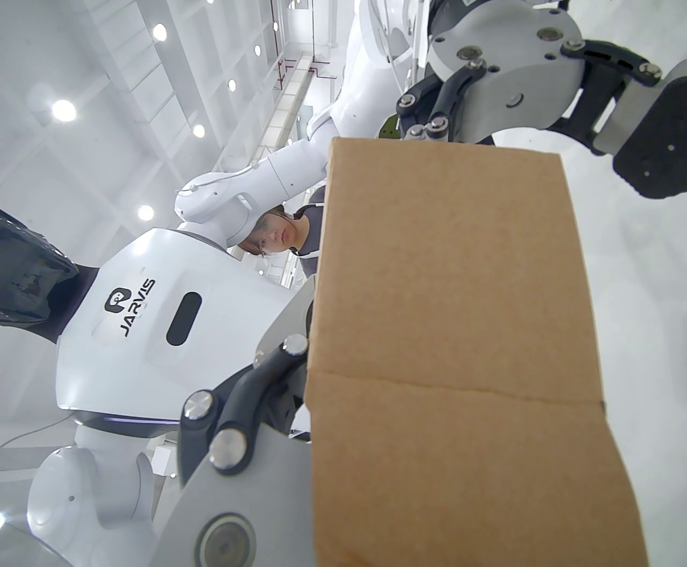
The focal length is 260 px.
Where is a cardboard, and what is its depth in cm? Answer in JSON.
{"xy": [463, 442], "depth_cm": 5.0}
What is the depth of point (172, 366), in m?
0.299
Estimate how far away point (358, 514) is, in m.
0.045
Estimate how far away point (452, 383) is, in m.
0.055
